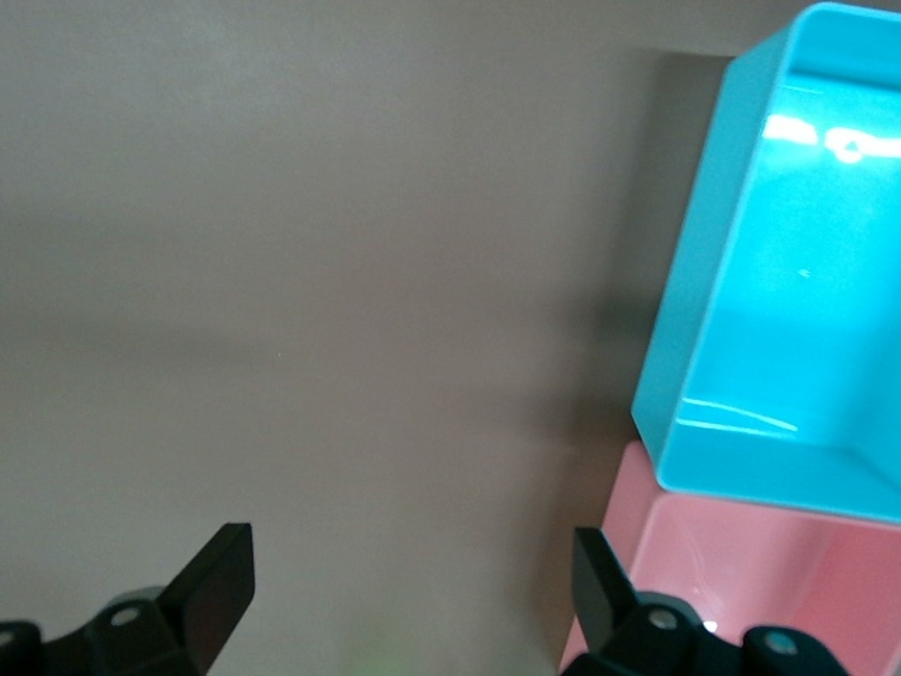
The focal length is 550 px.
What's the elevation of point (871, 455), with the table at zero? 18 millimeters.
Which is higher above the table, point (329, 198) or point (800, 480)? Point (800, 480).
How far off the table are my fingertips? 311 millimeters.
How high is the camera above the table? 449 millimeters.
